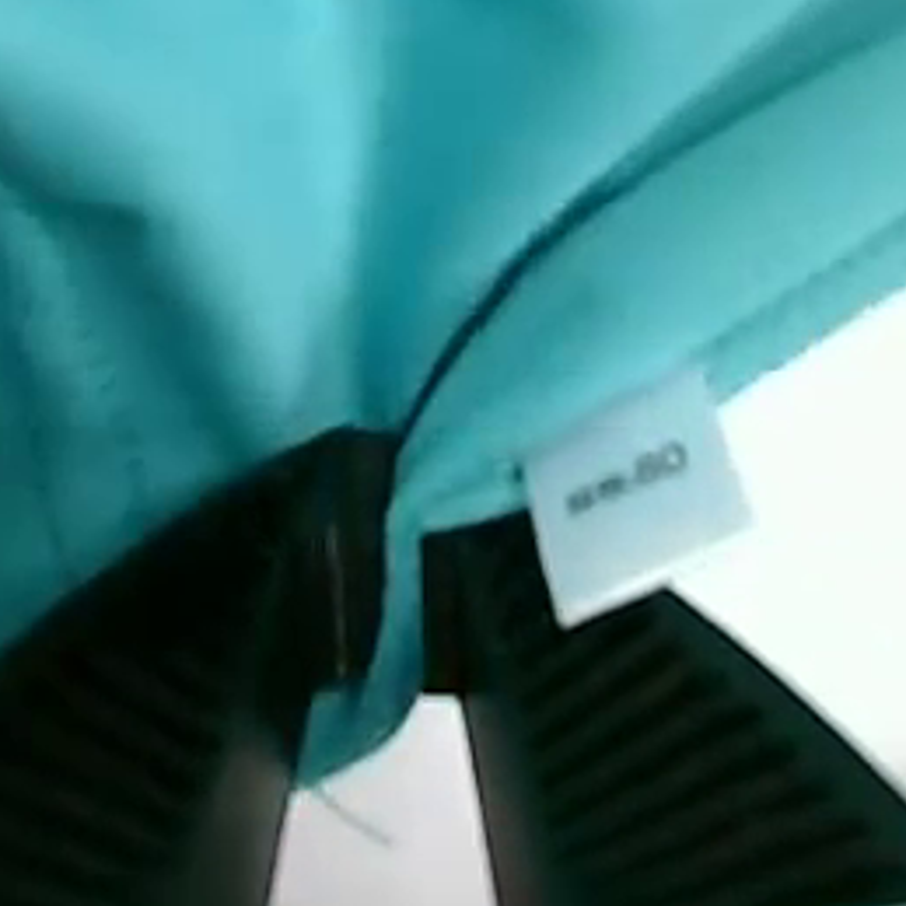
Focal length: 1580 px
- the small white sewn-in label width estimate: 0.015 m
